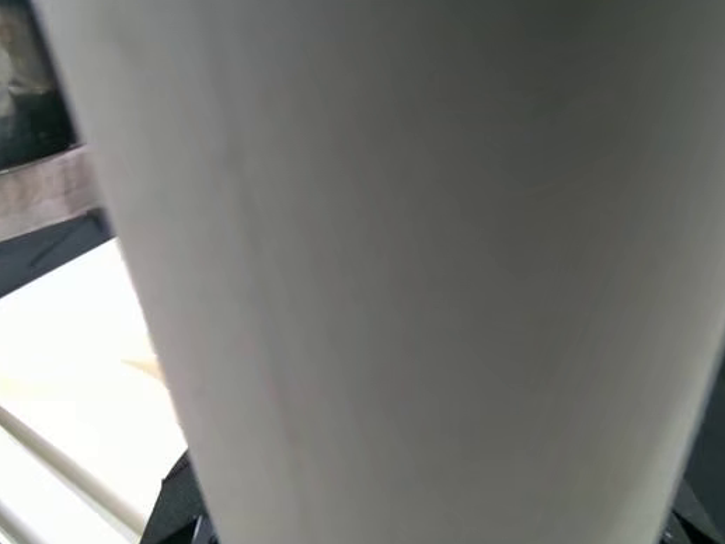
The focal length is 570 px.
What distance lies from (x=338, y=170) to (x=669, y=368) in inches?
1.51

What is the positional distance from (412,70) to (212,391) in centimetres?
4.0

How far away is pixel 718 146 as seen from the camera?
49 mm

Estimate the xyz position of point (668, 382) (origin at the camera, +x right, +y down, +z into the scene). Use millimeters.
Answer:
(31, 11, 58)

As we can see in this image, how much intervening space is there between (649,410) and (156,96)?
0.186ft

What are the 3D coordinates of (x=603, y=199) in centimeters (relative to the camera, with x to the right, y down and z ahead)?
(2.0, -0.6, 4.8)

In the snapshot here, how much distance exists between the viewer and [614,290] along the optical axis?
0.051 m

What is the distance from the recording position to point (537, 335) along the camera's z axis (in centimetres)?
5.1

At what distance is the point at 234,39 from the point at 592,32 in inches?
1.10

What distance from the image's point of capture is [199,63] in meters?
0.048

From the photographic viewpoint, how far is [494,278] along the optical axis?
0.049 m

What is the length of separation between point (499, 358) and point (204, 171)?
3.2cm

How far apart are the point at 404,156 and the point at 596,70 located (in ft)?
0.052

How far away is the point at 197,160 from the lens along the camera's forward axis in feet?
0.169

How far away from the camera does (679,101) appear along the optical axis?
0.152ft

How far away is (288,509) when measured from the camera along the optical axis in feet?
0.208

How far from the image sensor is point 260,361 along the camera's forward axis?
58mm

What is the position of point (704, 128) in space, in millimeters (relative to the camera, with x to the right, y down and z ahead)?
(28, -12, 48)
